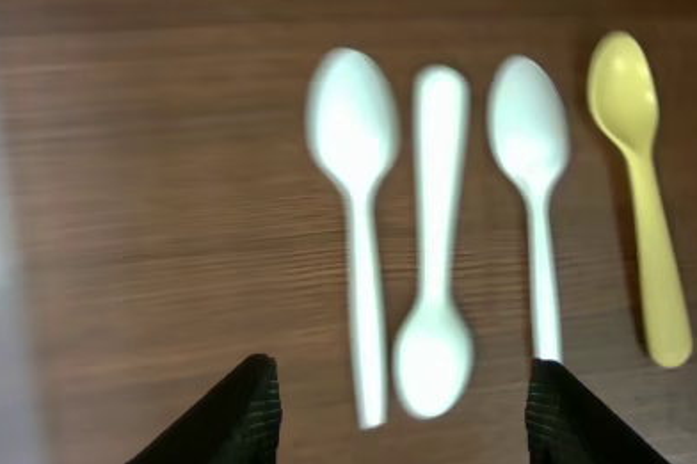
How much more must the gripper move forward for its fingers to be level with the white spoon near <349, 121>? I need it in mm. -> 172 mm or so.
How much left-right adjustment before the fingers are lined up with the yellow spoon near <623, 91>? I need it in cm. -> Best guess: 10.2 cm right.
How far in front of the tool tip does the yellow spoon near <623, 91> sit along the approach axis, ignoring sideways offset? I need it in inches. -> Roughly 7.5 in.
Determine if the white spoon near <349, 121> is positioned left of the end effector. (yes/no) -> Yes.
